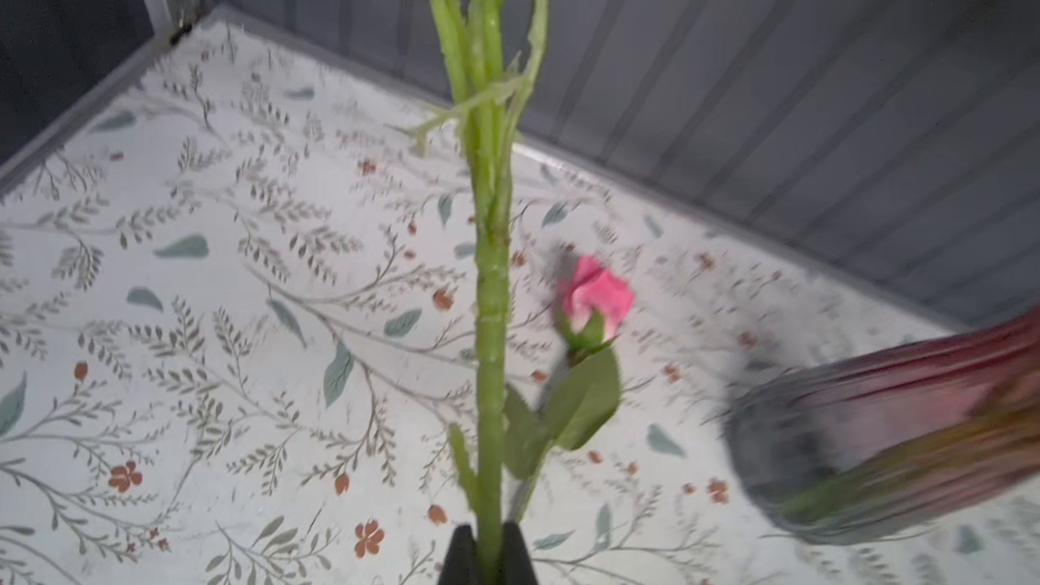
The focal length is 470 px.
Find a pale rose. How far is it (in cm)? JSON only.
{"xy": [596, 293], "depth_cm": 32.3}
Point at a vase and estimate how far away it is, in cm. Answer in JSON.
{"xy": [874, 442], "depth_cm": 24.7}
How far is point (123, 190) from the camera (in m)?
0.318
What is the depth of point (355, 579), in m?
0.244
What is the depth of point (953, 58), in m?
0.339
